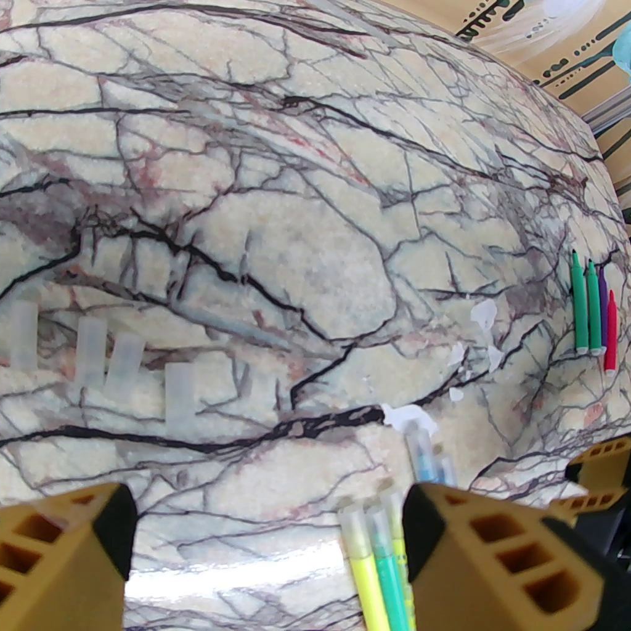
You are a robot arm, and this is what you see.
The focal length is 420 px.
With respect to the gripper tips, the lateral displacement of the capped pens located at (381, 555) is 0.077 m to the right.
